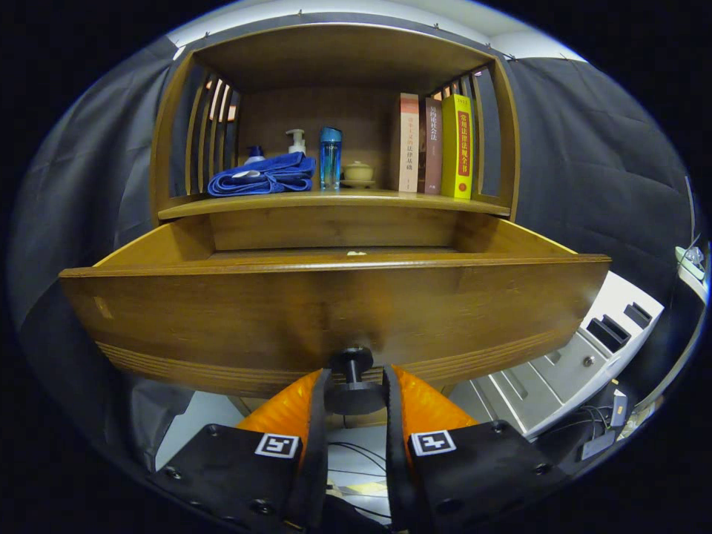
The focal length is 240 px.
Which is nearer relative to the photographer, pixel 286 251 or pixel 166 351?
pixel 166 351

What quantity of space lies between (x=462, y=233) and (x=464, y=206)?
0.131 m

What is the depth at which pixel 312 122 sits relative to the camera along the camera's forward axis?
0.535 metres

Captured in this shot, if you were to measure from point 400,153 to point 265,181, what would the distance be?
0.279 metres

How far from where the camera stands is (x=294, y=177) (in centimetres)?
37.7

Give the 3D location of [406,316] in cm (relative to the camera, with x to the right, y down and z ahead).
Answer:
(3.2, 3.6, 14.8)

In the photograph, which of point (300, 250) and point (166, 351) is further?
point (300, 250)

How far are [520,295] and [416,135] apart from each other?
439mm

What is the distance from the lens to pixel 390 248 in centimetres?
45.3

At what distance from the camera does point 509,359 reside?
0.584 feet

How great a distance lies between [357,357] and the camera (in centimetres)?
14.8

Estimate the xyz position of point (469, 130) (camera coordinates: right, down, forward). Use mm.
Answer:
(227, -319, 373)

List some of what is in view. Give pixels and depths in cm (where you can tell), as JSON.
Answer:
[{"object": "knob", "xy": [352, 363]}, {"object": "shelf", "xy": [331, 202], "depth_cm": 29.2}]

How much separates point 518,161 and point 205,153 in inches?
22.69

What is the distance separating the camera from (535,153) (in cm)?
78.3

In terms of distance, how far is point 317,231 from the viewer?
1.387 feet

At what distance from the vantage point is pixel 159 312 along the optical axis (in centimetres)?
13.0

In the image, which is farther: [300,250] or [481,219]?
[300,250]
